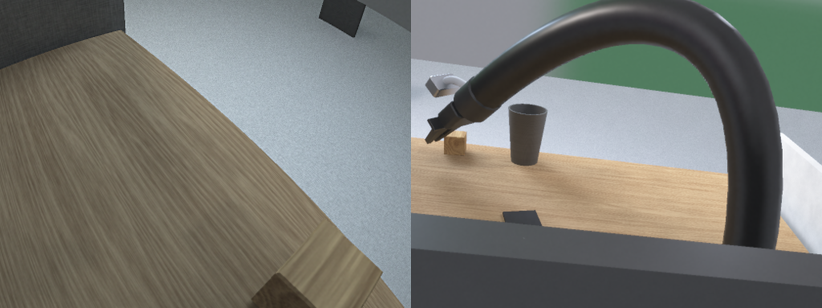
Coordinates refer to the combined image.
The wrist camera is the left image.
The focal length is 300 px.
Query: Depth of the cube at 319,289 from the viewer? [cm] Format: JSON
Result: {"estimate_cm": 10.8}
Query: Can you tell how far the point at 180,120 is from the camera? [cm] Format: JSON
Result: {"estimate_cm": 22.5}
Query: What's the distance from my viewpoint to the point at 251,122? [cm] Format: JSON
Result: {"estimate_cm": 137.8}
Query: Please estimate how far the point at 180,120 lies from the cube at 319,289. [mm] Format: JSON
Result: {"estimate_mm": 155}
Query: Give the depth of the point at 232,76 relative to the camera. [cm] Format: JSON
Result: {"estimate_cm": 162.7}
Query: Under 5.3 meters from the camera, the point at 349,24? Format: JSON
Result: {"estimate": true}
